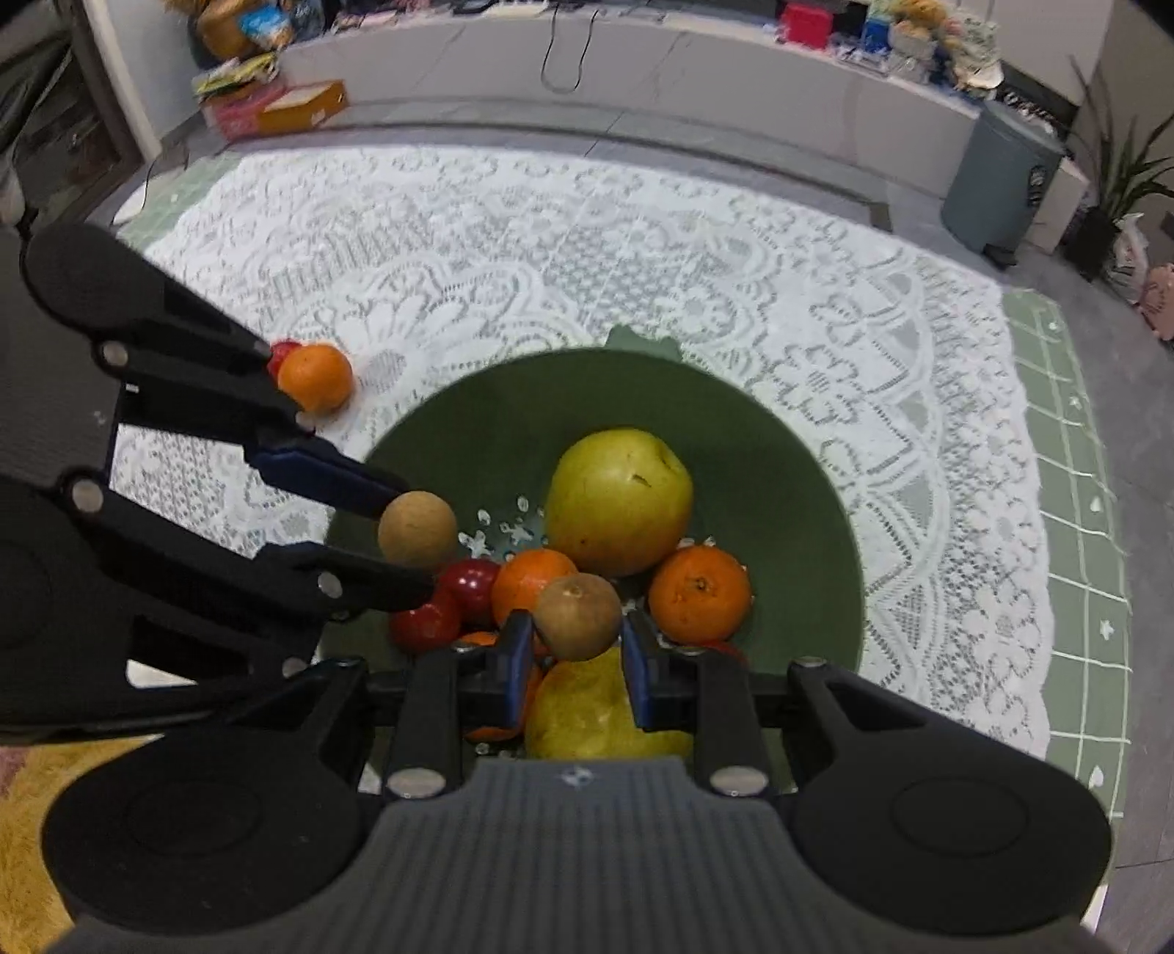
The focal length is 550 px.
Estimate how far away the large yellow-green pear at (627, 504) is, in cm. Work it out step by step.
True size ≈ 6.2 cm
Endpoints: (550, 483), (689, 521)
Size in the image = √((689 - 550)² + (521 - 483)²) = 144 px
Depth = focal length · true size / size in the image = 550 · 6.2 / 144 = 23.7 cm
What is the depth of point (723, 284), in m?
0.37
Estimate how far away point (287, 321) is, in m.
0.37
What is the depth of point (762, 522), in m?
0.23
